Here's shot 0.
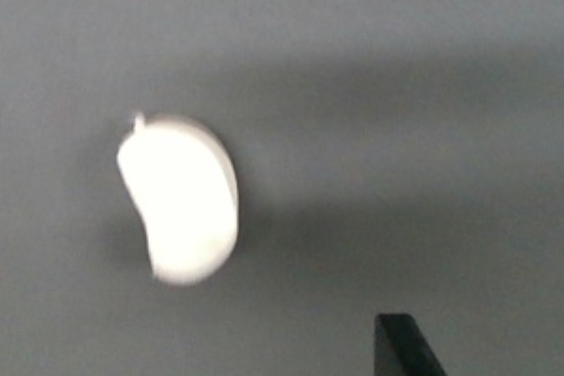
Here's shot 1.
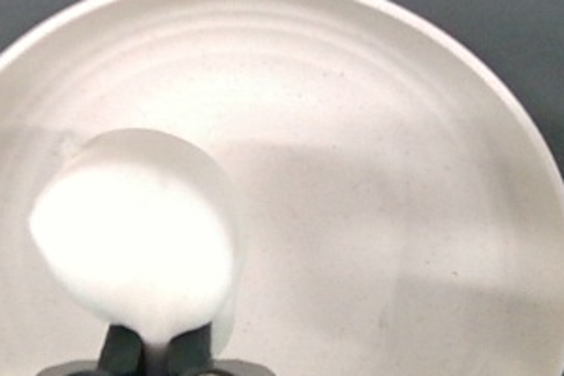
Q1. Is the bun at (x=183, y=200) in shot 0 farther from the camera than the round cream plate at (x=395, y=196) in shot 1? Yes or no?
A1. yes

